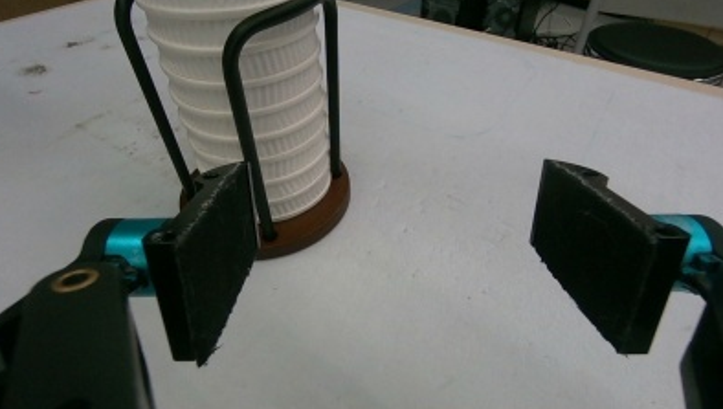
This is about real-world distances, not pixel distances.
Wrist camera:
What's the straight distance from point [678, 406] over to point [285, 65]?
8.8 inches
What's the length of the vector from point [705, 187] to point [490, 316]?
7.7 inches
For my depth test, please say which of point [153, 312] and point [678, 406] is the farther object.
point [153, 312]
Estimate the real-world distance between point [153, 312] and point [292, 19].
6.2 inches
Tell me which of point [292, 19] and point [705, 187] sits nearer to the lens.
point [292, 19]
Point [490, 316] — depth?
7.8 inches
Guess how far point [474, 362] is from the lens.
7.2 inches
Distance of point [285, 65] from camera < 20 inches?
yes
